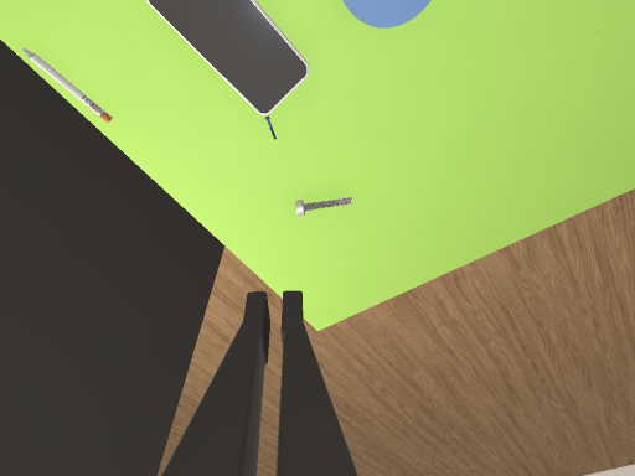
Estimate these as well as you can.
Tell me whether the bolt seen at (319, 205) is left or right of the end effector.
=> Right.
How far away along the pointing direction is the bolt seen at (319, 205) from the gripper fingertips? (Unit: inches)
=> Roughly 11.1 in.
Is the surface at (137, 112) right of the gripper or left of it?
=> Left.
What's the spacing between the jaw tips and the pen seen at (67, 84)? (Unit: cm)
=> Roughly 36.5 cm.
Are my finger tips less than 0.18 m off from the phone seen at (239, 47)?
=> No.
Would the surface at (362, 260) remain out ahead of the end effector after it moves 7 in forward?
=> Yes.
